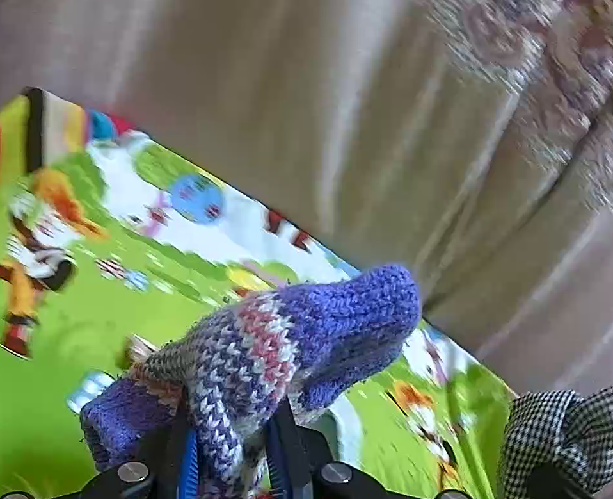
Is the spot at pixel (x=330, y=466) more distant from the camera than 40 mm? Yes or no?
Yes.
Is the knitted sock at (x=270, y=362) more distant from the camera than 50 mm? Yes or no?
Yes.
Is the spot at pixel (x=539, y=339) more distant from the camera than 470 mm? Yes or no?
Yes.
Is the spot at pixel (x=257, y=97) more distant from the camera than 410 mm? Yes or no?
Yes.
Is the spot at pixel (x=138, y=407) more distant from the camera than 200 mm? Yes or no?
No.
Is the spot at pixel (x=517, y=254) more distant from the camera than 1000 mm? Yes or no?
No.
